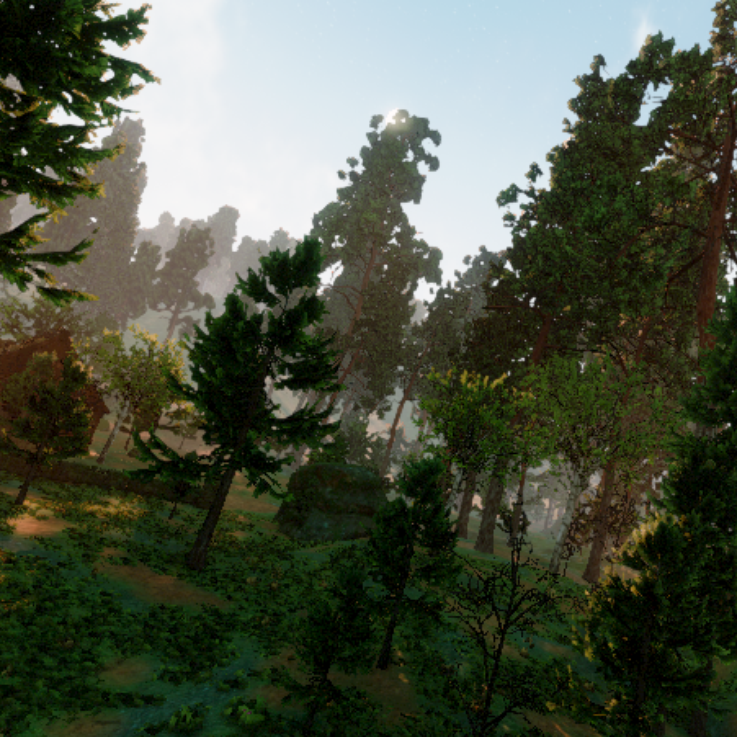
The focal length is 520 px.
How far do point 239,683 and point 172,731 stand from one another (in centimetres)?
241

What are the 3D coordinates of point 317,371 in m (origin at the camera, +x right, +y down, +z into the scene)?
(-1.96, 0.13, 21.72)

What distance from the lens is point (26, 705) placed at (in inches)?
474

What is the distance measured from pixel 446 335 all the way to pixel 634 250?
2900cm

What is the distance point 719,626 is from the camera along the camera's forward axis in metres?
14.4

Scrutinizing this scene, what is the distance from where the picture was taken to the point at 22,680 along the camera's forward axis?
502 inches

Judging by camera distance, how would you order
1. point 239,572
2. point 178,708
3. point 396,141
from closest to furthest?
1. point 178,708
2. point 239,572
3. point 396,141

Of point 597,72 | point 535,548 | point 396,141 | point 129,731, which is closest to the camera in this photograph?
point 129,731

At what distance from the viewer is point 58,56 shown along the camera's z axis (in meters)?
10.9

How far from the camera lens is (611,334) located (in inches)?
1871

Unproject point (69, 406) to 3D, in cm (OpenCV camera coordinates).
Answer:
(-1275, 162, 2378)

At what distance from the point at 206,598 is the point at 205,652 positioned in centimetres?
404

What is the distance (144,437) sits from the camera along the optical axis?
71066mm

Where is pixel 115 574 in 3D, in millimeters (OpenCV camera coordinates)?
(-8745, 7210, 19119)

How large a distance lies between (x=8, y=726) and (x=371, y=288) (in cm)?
6034

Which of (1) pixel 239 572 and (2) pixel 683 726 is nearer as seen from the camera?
(2) pixel 683 726

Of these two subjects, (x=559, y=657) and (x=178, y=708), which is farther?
(x=559, y=657)

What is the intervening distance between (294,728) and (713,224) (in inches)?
1487

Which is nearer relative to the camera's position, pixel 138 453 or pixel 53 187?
pixel 53 187

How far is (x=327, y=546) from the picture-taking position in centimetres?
2771

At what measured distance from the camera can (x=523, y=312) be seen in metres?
47.2

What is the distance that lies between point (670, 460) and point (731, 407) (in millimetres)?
3578

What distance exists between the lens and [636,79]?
33757mm
